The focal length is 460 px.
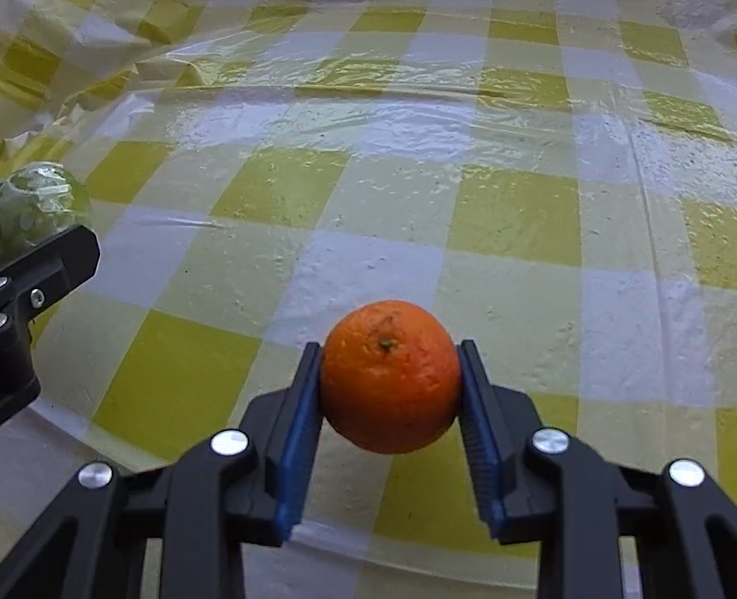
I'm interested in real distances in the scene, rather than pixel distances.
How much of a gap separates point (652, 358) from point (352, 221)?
13.5 centimetres

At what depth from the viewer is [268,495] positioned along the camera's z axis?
7.1 cm

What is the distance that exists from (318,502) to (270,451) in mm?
65

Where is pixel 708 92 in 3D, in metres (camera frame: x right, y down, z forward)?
(0.246, -0.142, 0.239)

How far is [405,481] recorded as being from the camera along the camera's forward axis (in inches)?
5.25

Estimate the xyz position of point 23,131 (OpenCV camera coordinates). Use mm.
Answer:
(-309, -135, 302)

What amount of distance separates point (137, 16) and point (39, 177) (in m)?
0.341

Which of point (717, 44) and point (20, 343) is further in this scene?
point (717, 44)

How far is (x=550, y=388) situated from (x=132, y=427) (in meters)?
0.150

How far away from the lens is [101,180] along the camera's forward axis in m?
0.243

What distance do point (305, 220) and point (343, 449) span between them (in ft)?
0.342

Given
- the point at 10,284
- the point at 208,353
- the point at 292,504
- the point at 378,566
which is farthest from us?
the point at 208,353

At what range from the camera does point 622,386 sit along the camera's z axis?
139 millimetres

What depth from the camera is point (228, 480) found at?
2.83 inches

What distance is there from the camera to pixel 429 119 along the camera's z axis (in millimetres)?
237

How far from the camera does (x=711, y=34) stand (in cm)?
26.3

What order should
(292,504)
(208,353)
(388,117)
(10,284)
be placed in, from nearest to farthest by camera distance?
(292,504) < (10,284) < (208,353) < (388,117)

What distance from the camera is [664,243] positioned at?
171mm

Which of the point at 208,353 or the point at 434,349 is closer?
the point at 434,349

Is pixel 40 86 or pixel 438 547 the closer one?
pixel 438 547

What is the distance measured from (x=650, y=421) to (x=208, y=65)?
1.209 ft

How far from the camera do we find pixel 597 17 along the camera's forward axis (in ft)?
0.981

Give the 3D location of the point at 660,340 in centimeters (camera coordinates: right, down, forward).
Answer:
(10.7, 1.8, 14.6)
